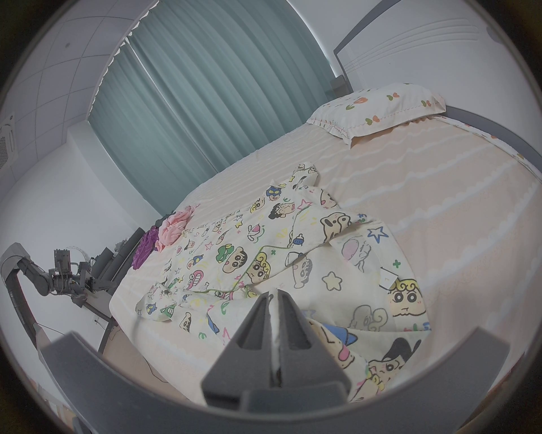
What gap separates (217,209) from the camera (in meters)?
0.560

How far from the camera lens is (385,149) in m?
0.269

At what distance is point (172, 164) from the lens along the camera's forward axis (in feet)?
5.566

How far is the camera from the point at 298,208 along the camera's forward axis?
9.42 inches

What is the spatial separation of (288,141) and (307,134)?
146 millimetres

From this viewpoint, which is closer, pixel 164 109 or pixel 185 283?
pixel 185 283

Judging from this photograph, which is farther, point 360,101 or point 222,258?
point 360,101

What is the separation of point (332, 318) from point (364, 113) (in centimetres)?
49.5

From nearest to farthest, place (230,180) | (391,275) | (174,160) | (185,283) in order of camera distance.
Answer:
1. (391,275)
2. (185,283)
3. (230,180)
4. (174,160)

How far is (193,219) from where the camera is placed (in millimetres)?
674

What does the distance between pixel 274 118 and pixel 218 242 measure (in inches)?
56.87

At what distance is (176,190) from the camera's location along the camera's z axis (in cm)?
196.1

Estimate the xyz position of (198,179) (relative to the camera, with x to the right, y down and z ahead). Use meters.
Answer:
(-0.980, -0.514, 1.815)

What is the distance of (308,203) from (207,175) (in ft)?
6.071

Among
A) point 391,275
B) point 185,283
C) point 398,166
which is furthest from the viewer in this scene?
point 185,283

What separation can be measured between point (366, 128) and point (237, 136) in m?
1.439

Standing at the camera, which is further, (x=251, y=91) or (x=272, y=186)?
(x=251, y=91)

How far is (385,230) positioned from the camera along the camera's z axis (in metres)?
0.144

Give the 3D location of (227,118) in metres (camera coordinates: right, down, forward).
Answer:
(-0.461, -1.046, 1.330)

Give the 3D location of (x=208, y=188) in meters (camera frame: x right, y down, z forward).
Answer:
(-0.487, -0.222, 1.075)

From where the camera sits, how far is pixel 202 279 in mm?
274

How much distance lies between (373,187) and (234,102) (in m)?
1.598

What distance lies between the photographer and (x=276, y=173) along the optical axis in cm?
49.9
